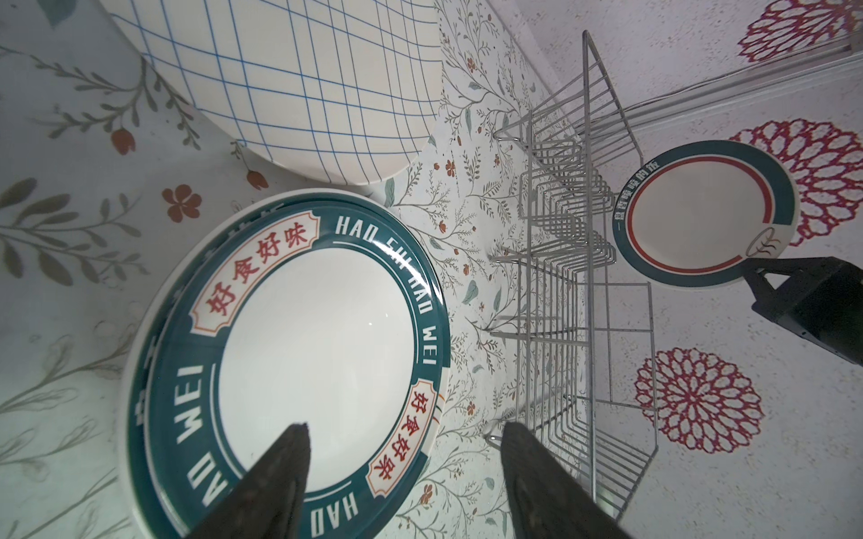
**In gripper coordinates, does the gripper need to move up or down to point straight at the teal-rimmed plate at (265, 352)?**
down

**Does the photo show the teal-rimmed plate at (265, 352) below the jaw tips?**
no

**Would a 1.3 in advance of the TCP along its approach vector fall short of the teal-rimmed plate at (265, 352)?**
yes

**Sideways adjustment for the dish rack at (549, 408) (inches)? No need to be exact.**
right: 8

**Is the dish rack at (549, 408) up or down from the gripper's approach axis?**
down

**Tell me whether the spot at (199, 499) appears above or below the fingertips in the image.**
below

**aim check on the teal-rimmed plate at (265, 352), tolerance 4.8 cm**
no

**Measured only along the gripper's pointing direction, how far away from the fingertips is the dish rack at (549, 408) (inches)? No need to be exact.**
10

